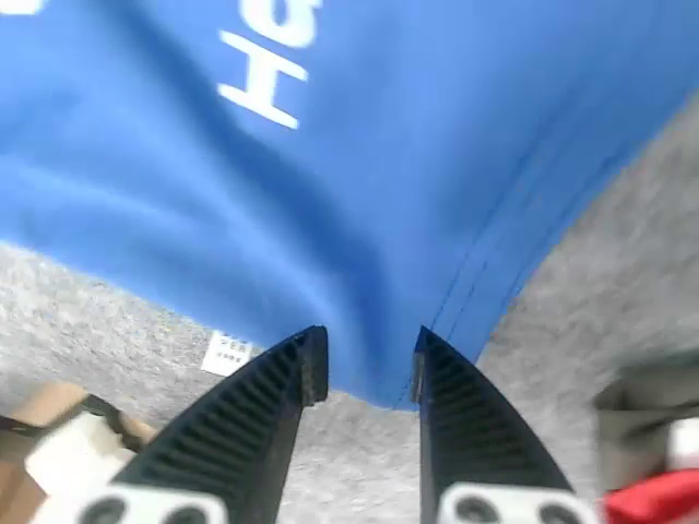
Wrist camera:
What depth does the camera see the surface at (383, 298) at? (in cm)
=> approximately 16.0 centimetres
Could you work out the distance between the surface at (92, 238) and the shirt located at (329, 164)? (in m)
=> approximately 0.087 metres
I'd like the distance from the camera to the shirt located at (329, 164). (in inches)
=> approximately 5.6 inches
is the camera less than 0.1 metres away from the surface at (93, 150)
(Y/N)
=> N
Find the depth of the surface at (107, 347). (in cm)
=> approximately 21.5 centimetres
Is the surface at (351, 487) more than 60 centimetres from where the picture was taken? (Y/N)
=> N
